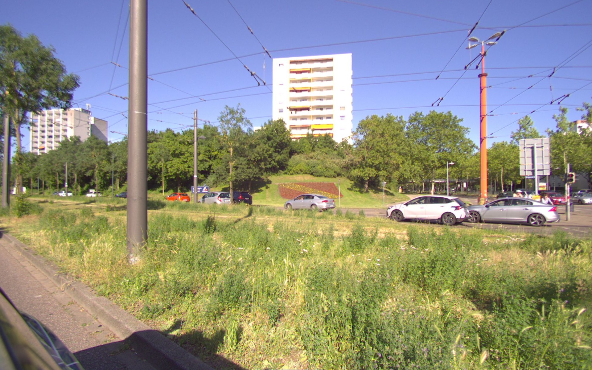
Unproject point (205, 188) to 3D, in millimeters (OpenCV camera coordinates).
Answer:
(-12326, 666, 44303)

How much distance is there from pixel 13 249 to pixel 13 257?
132 centimetres

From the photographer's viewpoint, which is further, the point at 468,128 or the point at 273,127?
the point at 468,128

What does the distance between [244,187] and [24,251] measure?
42158 mm

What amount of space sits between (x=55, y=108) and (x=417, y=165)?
67.6 m

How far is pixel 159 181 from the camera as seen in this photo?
224ft

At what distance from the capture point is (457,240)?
7815 millimetres

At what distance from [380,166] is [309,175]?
1278cm

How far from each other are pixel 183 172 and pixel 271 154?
14.4 metres

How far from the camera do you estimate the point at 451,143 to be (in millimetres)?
66733

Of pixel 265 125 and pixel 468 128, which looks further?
pixel 468 128

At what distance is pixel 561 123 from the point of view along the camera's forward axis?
43.6 m

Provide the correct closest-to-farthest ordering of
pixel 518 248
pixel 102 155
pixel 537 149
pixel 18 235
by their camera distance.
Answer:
pixel 518 248
pixel 18 235
pixel 537 149
pixel 102 155

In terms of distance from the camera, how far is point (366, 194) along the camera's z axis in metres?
45.8

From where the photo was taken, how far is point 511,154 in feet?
208

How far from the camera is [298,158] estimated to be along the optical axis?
5507 cm

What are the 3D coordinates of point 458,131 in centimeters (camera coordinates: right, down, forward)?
(3839, -1179, 7068)

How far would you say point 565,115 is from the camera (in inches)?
1729

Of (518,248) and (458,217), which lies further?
(458,217)

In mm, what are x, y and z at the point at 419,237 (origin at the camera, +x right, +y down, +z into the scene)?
(3192, 1294, 7650)

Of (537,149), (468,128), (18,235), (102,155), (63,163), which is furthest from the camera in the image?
(468,128)

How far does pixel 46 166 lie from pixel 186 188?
81.1ft

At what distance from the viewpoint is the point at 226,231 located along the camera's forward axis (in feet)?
33.0
